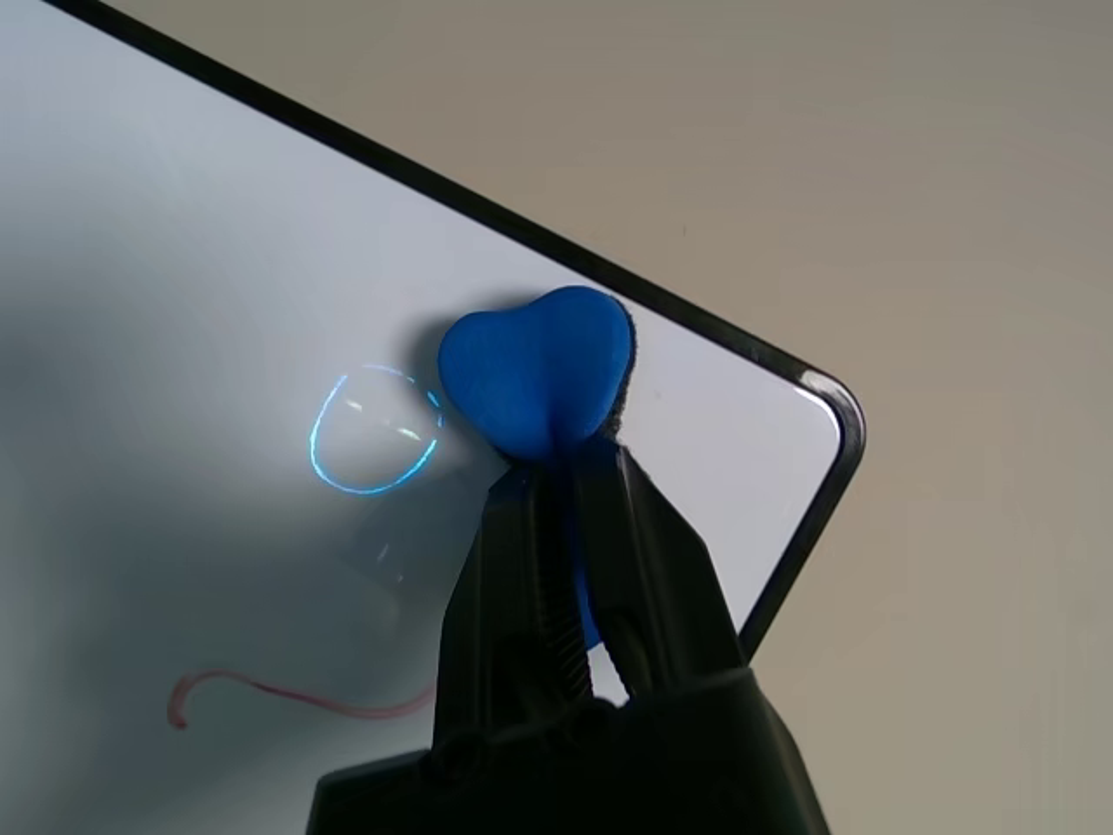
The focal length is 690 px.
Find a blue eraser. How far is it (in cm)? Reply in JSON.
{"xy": [538, 373], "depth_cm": 13.4}
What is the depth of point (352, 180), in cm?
16.5
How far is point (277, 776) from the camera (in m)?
0.17
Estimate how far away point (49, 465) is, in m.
0.17
